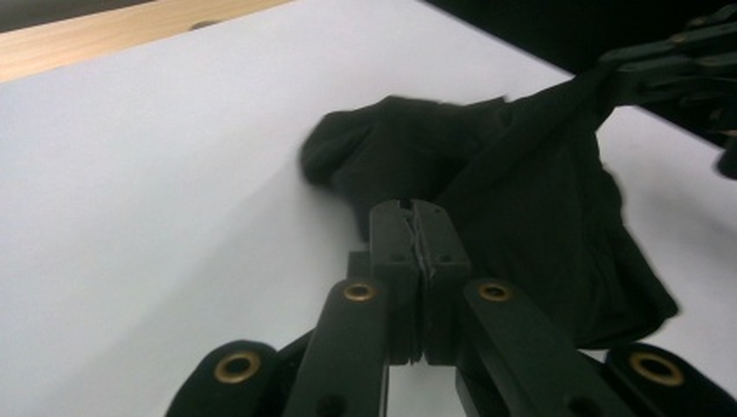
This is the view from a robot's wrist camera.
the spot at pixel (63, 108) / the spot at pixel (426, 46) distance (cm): 33.8
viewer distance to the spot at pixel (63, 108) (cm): 25.2
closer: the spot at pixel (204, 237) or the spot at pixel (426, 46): spot at pixel (204, 237)
